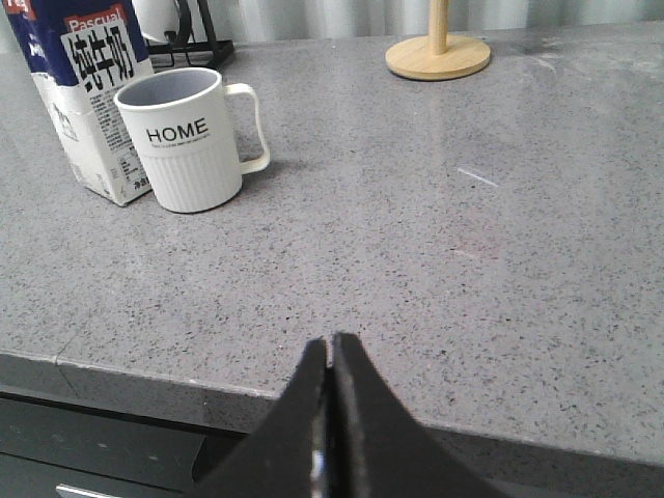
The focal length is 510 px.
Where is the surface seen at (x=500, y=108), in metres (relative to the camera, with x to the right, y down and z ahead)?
(0.173, -0.130, 0.519)

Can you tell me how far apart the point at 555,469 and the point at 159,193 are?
0.34 meters

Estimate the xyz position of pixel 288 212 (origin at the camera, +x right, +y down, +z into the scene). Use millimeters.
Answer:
(-32, -20, 413)

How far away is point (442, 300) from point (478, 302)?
0.02m

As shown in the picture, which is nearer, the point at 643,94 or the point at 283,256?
the point at 283,256

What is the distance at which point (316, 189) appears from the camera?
0.44 meters

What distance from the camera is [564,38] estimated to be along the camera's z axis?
2.165 feet

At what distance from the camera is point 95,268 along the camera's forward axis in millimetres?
384

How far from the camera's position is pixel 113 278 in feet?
1.22

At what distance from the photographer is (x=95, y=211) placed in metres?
0.45

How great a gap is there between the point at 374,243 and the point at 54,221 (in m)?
0.28

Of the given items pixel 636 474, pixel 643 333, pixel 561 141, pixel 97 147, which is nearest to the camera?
pixel 636 474

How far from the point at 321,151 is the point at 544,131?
0.675 feet

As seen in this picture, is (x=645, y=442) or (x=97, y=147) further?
(x=97, y=147)

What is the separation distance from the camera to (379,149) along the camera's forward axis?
1.578 ft

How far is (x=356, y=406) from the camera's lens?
0.08 m

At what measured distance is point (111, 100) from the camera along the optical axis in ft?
1.34

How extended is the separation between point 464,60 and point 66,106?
43.1 cm

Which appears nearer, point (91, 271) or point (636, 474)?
point (636, 474)

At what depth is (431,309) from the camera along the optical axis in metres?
0.31

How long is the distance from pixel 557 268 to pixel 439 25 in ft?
1.29

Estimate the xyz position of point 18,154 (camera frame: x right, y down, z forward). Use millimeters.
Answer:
(-347, -93, 577)

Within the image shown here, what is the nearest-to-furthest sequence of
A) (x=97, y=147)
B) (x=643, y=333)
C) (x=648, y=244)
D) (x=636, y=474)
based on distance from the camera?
(x=636, y=474)
(x=643, y=333)
(x=648, y=244)
(x=97, y=147)
